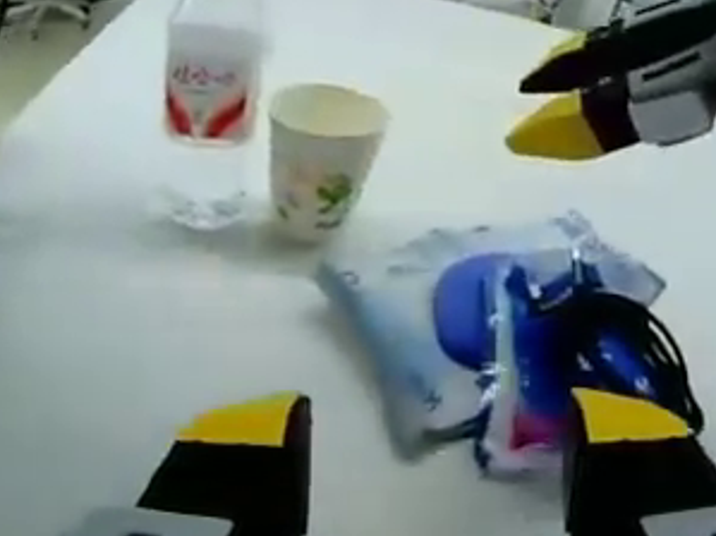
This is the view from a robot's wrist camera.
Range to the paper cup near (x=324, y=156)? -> It's about 265 millimetres away.
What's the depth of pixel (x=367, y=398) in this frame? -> Somewhere near 239 millimetres.
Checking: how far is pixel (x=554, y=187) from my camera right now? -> Estimated at 434 millimetres.
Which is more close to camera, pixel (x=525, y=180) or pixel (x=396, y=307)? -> Pixel (x=396, y=307).
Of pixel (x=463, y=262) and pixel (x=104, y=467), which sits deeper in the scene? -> The more distant is pixel (x=463, y=262).
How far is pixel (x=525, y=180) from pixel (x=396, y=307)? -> I get 229 millimetres.
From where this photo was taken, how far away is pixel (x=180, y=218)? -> I'd say 304 millimetres.
